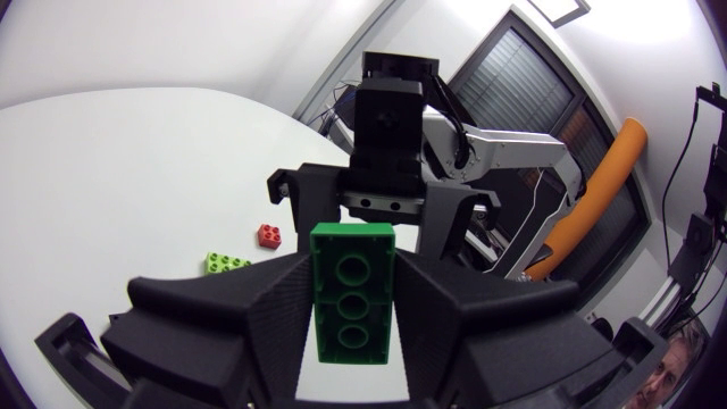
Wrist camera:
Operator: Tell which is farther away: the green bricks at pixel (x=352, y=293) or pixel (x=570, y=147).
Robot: I'd go with pixel (x=570, y=147).
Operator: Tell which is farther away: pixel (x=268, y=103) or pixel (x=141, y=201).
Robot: I'd go with pixel (x=268, y=103).
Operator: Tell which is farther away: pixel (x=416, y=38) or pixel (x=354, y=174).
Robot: I'd go with pixel (x=416, y=38).
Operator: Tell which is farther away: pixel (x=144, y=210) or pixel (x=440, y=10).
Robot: I'd go with pixel (x=440, y=10).
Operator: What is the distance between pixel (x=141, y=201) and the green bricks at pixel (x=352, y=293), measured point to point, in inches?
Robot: Around 13.5 inches.
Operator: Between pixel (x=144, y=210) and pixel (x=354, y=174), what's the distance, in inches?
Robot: About 11.9 inches, straight-line.
